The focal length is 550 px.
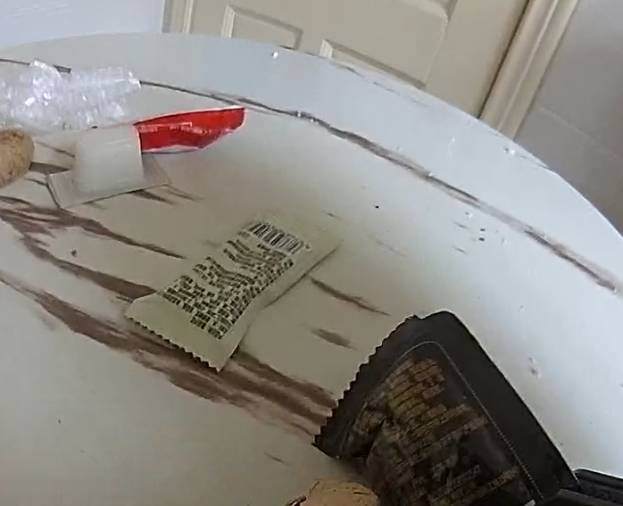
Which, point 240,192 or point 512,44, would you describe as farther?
point 512,44

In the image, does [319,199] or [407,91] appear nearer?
[319,199]

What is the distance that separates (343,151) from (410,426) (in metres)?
0.19

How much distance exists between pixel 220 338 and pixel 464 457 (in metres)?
0.09

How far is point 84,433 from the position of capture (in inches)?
5.55

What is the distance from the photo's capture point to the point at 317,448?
0.15 meters

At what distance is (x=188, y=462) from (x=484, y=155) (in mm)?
268

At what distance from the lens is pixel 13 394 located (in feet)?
0.48

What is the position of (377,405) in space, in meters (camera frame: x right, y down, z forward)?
(0.017, 0.039, 0.139)

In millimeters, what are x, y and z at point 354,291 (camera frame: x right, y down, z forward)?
(16, 14, 207)

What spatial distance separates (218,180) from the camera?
251 millimetres

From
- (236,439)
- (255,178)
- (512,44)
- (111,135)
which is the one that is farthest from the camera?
(512,44)

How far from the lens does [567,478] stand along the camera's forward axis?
107mm

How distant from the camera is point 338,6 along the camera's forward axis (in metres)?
1.02

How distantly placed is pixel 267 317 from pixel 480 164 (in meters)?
0.19

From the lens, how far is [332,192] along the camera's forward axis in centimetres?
26.0

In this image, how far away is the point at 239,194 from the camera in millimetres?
245

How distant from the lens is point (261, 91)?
0.34m

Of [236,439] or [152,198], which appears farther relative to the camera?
[152,198]

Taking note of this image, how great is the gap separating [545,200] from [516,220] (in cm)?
4.5

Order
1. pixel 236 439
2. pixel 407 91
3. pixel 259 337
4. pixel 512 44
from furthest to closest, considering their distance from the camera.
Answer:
1. pixel 512 44
2. pixel 407 91
3. pixel 259 337
4. pixel 236 439

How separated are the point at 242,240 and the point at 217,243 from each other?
1.0 centimetres

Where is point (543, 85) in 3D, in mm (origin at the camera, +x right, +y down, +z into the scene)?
(348, -285, 805)
